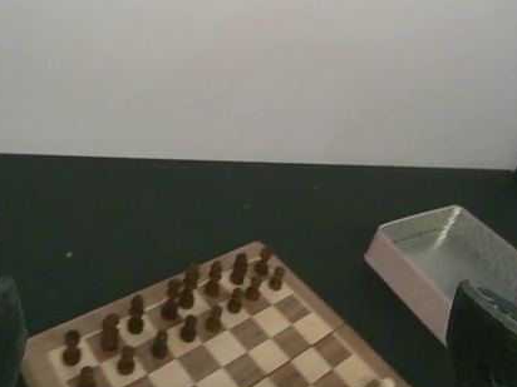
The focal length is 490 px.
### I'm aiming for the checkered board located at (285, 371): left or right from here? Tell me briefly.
Going by the photo, right.

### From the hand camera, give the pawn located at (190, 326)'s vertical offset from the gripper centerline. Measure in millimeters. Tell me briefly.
Around 280 millimeters down, I think.

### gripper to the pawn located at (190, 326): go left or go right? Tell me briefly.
It's left for the pawn located at (190, 326).

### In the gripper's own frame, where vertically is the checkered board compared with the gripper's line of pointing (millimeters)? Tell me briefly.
The checkered board is 319 millimeters down.

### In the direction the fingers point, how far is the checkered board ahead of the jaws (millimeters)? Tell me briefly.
249 millimeters.

